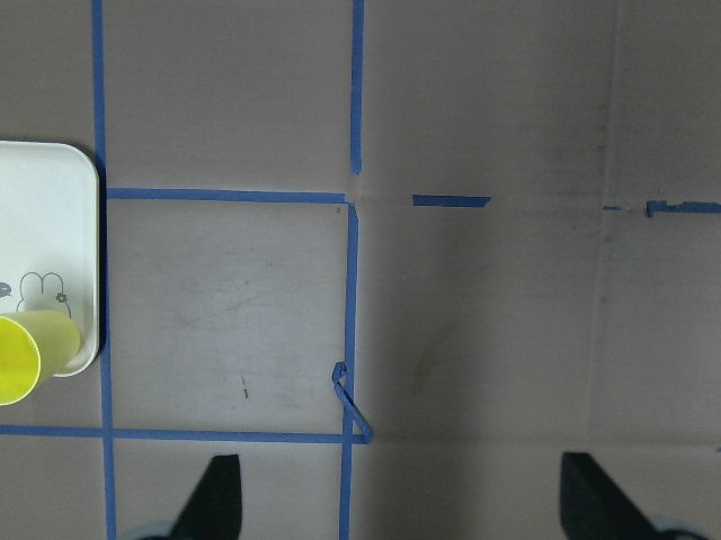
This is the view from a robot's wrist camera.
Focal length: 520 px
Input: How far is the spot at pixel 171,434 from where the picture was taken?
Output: 521 millimeters
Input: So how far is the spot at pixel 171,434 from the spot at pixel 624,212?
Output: 494 millimeters
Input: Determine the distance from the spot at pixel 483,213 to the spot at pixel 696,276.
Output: 218 millimeters
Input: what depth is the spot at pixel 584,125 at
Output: 489 millimeters
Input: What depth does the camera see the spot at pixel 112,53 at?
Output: 480 millimeters
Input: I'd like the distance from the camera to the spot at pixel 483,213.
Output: 497 millimeters
